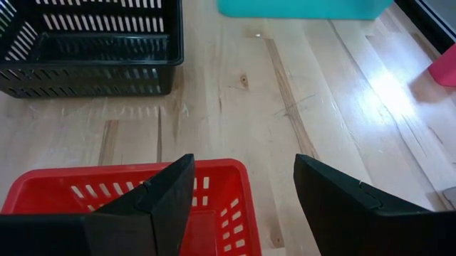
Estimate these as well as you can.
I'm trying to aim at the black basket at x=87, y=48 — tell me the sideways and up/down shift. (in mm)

About 153 mm to the left and 48 mm up.

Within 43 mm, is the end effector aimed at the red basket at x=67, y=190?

No.

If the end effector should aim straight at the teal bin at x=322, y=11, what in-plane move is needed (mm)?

117 mm to the right and 93 mm up, then it's aligned.

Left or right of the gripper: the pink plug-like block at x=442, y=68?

Right, I think.

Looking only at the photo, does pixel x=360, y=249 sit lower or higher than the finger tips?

Pixel x=360, y=249 is lower in the photo.

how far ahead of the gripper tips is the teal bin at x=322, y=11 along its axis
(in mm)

245 mm from the fingertips.

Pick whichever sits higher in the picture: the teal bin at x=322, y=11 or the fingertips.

In the picture, the teal bin at x=322, y=11 appears higher than the fingertips.

